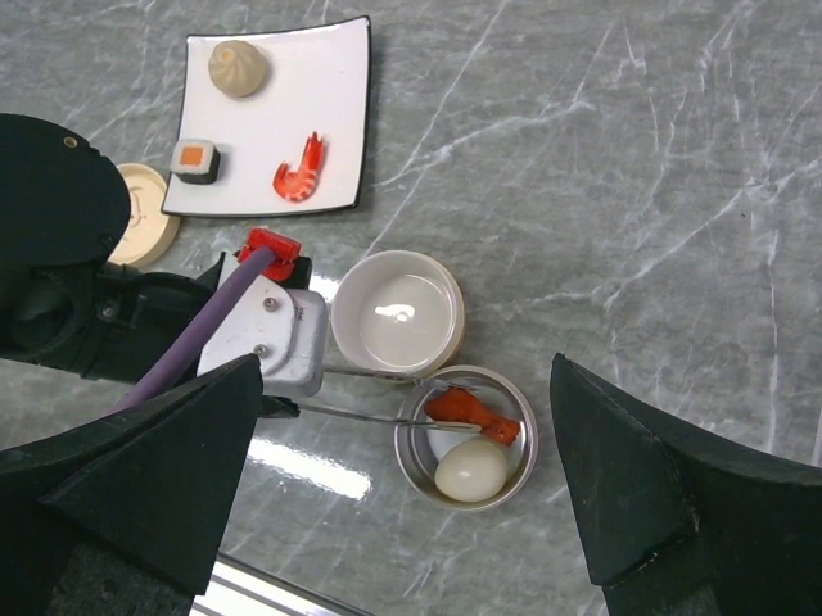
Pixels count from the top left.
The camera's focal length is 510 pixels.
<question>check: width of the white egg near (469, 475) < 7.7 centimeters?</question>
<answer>Yes</answer>
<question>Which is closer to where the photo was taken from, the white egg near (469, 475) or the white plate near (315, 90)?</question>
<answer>That's the white egg.</answer>
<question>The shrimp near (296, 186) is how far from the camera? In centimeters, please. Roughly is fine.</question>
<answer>Around 51 centimeters.</answer>
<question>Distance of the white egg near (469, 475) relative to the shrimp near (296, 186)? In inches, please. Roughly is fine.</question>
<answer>It comes to 13 inches.</answer>
